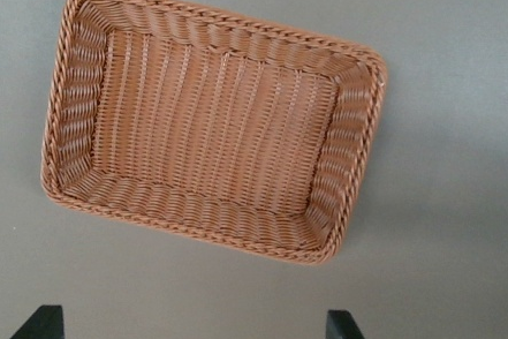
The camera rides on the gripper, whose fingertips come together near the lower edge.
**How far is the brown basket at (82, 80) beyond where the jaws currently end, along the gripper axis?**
35.1 cm

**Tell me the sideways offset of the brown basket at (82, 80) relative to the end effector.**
left by 15.0 cm

